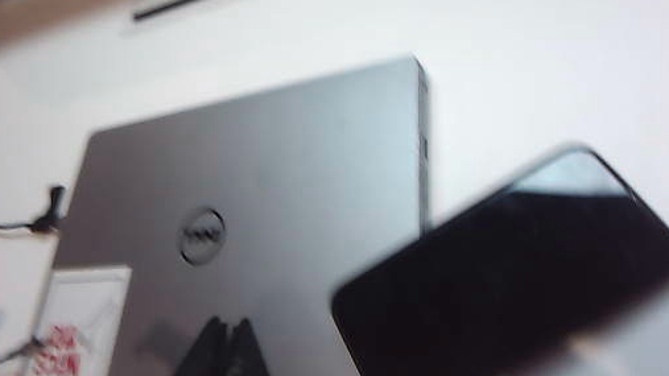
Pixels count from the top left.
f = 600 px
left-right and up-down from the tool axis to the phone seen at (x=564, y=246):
Right: 5.5 inches, then down: 5.1 inches
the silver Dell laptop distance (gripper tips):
12.8 inches
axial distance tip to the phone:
6.2 inches
